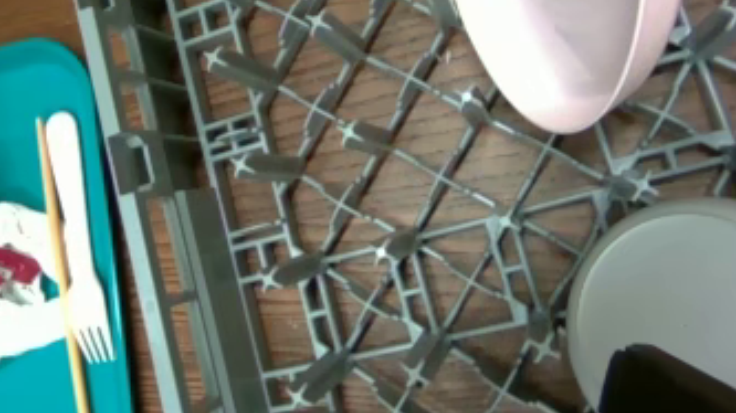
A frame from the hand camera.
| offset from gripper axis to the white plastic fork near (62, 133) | Left: 13.2 centimeters, down: 12.8 centimeters |
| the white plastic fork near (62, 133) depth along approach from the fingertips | 34.1 centimeters |
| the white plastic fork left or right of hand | Left |
